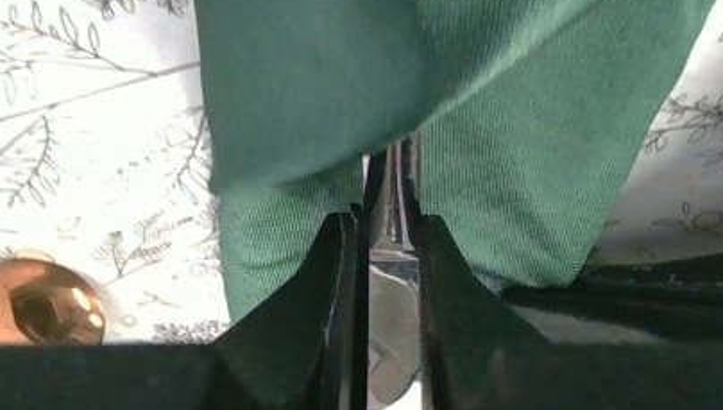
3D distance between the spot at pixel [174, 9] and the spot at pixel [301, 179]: 4.0 cm
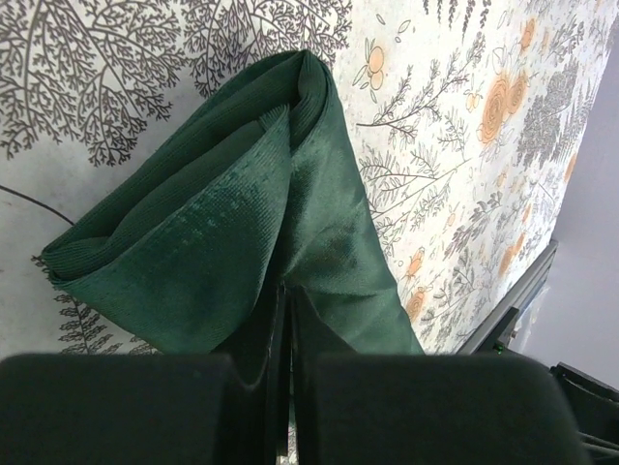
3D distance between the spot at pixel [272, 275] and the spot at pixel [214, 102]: 5.7 cm
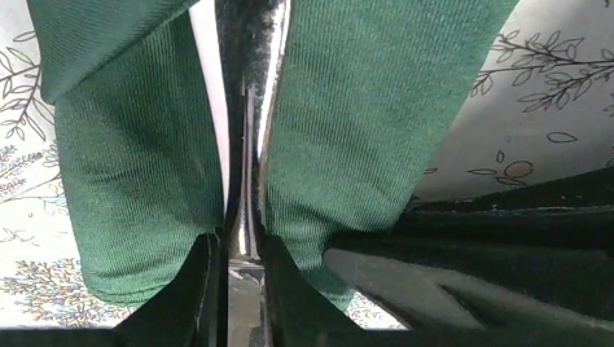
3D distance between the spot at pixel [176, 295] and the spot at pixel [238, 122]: 3.5 cm
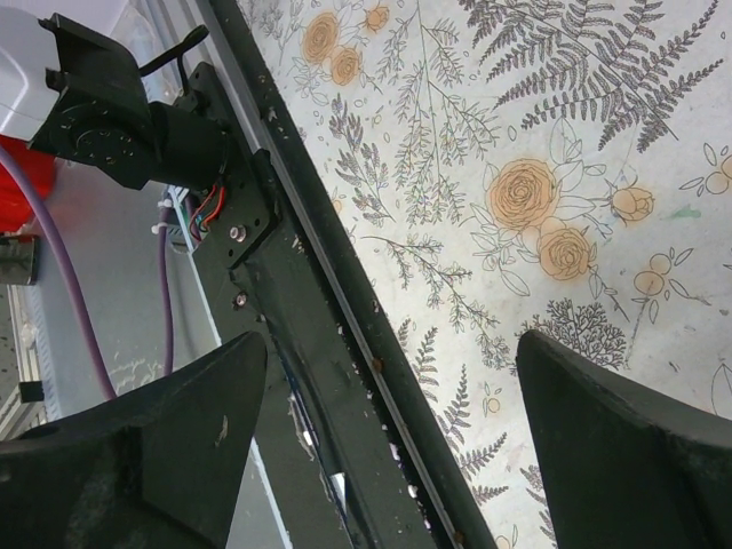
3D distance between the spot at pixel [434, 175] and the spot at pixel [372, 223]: 5.5 cm
